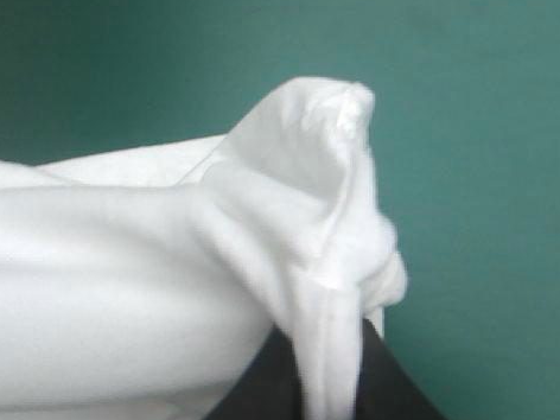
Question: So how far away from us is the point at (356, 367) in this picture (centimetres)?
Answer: Around 9.6 cm

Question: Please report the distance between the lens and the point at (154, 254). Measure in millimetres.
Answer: Around 157 mm

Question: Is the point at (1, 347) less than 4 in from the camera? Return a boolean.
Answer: False

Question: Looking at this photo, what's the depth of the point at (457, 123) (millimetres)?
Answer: Around 199 mm

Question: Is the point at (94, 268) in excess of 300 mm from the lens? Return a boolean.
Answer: False

